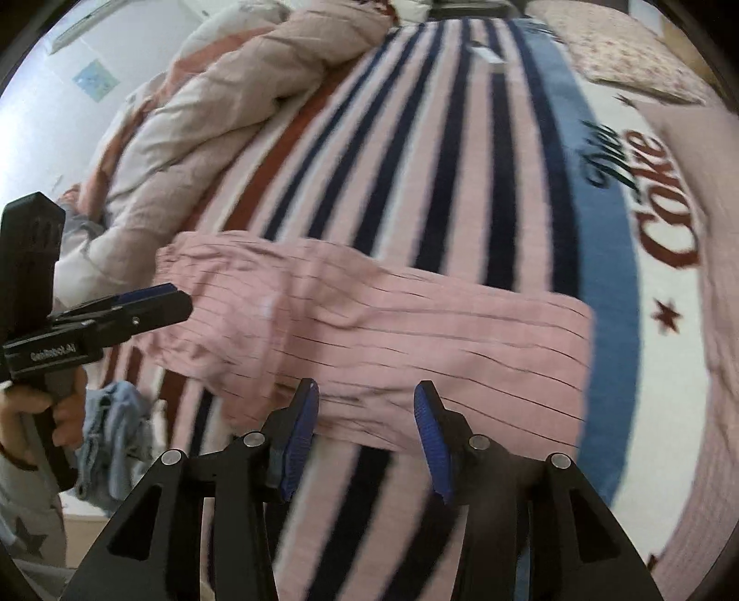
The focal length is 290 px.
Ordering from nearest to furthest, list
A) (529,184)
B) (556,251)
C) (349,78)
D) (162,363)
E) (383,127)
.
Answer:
1. (556,251)
2. (529,184)
3. (162,363)
4. (383,127)
5. (349,78)

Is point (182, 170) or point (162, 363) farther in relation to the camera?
point (182, 170)

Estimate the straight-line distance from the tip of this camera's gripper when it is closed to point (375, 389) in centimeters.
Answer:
7.9

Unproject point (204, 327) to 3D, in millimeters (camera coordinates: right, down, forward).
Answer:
(-192, 15, 309)

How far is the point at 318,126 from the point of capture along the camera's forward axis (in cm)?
42.1

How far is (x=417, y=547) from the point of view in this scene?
0.169 m

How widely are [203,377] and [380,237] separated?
0.821 feet

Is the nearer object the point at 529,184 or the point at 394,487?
the point at 394,487

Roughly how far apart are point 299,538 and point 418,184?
1.271 ft

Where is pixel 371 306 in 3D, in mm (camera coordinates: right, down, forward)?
(7, -7, 231)

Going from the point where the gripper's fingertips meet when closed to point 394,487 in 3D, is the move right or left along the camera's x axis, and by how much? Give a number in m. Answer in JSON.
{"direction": "right", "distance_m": 0.024}

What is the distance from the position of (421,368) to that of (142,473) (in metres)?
0.388

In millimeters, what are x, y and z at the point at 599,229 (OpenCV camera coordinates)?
(230, -83, 195)

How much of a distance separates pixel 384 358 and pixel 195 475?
0.161m

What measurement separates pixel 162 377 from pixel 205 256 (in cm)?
19.2

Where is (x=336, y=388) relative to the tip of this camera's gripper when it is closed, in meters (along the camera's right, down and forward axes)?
(-0.022, 0.021, 0.091)

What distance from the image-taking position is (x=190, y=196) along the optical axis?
43.8cm

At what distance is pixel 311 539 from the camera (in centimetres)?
19.8

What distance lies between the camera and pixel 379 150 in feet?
1.111

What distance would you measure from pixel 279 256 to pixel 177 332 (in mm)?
190

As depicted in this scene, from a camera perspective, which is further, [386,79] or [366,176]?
[386,79]

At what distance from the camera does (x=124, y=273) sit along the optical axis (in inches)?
15.02

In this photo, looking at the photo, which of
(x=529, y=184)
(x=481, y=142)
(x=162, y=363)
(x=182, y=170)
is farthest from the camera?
(x=182, y=170)

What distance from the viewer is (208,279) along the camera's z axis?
0.334 meters

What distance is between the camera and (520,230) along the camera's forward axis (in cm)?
23.1

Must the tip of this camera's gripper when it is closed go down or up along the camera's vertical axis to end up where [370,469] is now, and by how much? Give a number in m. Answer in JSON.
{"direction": "down", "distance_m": 0.089}

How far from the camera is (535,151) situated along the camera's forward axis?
9.79 inches
